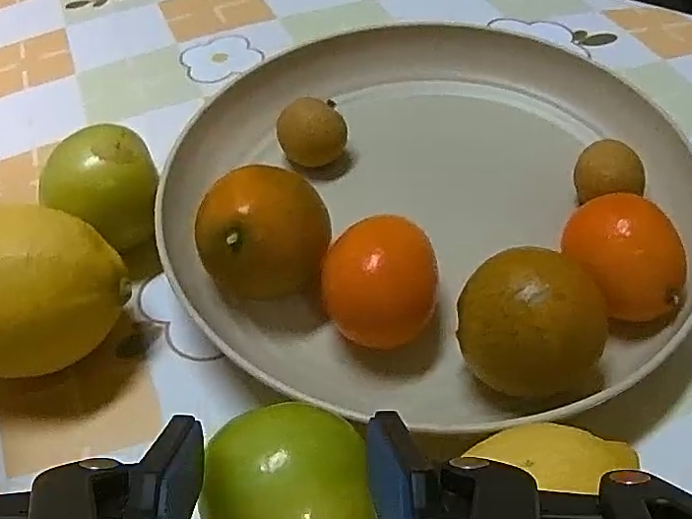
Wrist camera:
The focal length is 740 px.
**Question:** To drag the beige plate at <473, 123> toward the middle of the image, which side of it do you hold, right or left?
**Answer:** Left.

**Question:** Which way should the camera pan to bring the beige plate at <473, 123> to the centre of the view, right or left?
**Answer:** Right.

